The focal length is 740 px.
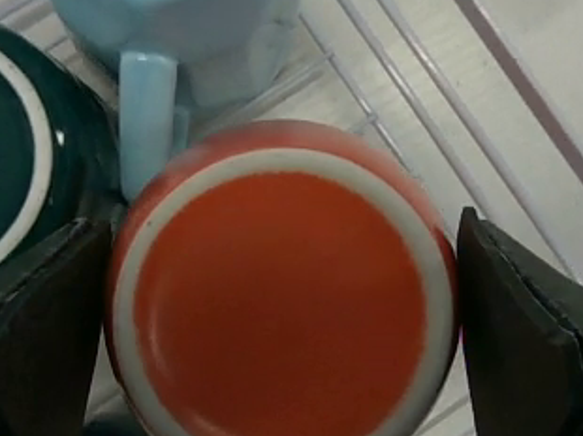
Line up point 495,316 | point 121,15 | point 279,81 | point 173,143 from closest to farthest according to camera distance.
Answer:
point 495,316, point 121,15, point 173,143, point 279,81

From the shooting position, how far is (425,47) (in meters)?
0.29

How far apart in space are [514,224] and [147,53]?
0.17 m

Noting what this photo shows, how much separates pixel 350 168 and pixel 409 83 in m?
0.18

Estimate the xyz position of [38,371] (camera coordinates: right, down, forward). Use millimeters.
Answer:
(-39, 23, 116)

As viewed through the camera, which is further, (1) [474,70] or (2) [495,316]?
(1) [474,70]

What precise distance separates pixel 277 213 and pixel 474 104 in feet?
0.63

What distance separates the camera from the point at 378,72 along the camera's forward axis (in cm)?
29.3

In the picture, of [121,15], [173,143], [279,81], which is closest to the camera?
[121,15]

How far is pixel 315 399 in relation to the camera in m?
0.12

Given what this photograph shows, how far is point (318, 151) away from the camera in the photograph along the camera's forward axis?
0.12m

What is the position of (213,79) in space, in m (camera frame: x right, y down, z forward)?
(-0.022, -0.039, 0.207)

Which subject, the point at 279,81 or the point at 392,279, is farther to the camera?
the point at 279,81

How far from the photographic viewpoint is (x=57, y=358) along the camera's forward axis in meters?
0.12

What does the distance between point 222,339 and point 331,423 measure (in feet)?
0.07

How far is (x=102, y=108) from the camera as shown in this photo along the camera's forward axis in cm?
21.5

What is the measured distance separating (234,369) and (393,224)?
0.04 metres

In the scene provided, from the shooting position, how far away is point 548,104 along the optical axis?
0.29 metres

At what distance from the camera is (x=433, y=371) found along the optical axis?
0.12 m

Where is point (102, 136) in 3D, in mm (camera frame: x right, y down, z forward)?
(-52, -23, 203)

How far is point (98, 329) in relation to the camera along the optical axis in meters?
0.14

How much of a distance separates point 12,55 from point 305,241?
0.11 metres

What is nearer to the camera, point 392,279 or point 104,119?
point 392,279
